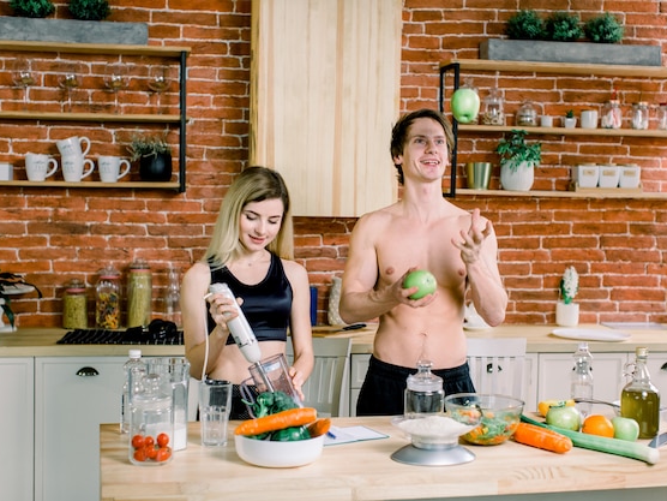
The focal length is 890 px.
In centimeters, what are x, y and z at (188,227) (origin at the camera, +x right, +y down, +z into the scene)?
(-76, -12, 466)

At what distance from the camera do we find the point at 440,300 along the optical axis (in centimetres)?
308

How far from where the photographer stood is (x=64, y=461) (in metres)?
4.01

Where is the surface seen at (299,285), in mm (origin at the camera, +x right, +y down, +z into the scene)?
(-116, 118, 3017)

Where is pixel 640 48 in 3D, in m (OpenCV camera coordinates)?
(1.65, -1.09, 4.75)

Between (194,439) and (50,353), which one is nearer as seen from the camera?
(194,439)

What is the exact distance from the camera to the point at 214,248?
2.87 metres

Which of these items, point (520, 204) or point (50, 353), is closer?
point (50, 353)

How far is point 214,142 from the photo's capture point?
15.3 feet

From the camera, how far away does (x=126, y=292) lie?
4617 mm

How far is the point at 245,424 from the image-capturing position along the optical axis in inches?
85.6

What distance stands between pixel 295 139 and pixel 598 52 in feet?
5.62

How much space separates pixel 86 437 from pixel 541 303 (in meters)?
2.54

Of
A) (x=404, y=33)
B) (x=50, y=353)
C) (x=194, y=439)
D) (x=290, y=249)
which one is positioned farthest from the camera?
(x=404, y=33)

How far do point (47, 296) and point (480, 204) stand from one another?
237 centimetres

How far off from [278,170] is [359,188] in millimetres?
415

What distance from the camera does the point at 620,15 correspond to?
495cm

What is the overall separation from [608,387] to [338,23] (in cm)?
224

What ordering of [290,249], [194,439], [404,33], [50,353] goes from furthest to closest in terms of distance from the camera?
[404,33] → [50,353] → [290,249] → [194,439]

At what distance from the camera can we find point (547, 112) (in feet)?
16.1

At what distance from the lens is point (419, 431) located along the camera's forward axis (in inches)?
88.4

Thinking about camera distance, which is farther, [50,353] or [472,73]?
[472,73]

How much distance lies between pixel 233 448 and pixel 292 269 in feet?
2.65
